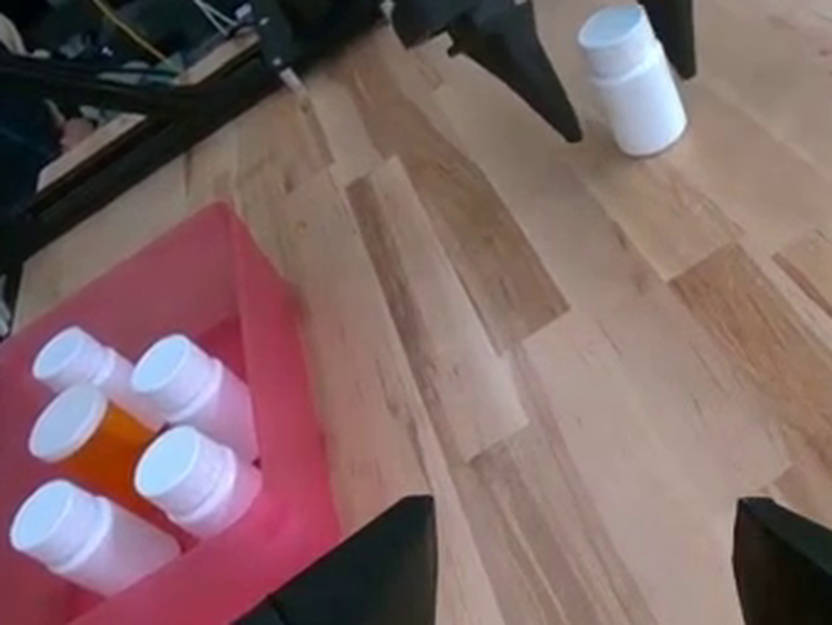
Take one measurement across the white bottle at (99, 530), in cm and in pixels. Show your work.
Real size ≈ 3.8 cm
Opposite edges: (72, 579), (114, 504)
Size in the image = √((114 − 72)² + (579 − 504)²) = 86 px
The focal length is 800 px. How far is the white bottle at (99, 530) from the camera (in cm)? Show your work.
Distance = focal length × real size ÷ size in the image = 800 × 3.8 ÷ 86 = 35.3 cm
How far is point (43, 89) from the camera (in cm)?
65.6
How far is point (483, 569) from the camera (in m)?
0.333
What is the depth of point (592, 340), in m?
0.380
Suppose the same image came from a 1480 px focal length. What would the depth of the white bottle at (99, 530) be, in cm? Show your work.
Distance = focal length × real size ÷ size in the image = 1480 × 3.8 ÷ 86 = 65.4 cm
